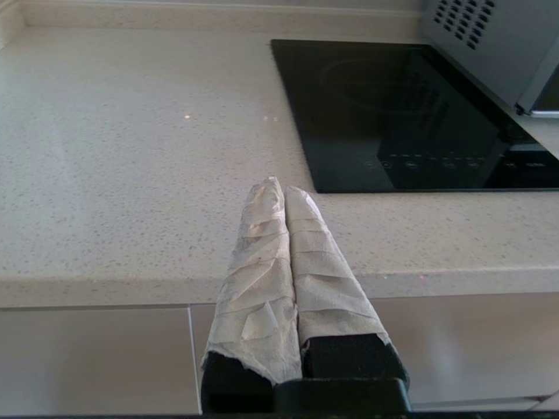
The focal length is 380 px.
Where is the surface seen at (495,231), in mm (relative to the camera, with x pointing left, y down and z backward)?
(-214, 22, -395)

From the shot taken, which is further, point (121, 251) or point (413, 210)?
point (413, 210)

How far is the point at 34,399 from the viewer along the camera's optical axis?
421 mm

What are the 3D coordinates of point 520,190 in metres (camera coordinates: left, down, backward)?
(-0.269, -0.022, -0.447)

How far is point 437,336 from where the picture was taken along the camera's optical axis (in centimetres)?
42.3

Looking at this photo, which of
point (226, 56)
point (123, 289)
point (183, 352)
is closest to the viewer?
point (123, 289)

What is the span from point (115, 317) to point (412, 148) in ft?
1.291

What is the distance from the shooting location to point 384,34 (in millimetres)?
804

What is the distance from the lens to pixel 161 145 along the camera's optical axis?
453mm

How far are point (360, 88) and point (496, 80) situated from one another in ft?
0.655

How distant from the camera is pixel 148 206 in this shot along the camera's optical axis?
37.2 centimetres

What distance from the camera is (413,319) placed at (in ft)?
1.291

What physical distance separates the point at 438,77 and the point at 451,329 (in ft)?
1.439

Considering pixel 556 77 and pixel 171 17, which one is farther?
pixel 171 17

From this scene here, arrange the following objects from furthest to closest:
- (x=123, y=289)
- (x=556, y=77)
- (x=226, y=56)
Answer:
(x=226, y=56), (x=556, y=77), (x=123, y=289)

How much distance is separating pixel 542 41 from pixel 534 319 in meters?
0.352

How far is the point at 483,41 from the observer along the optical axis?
62.7 cm

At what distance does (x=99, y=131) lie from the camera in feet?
1.529

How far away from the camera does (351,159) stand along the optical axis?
0.458 metres

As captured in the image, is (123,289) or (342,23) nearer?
(123,289)

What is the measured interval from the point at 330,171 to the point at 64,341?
0.329m

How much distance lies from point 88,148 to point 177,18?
0.451m

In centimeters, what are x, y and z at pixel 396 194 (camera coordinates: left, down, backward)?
(-12.6, -1.7, -42.4)
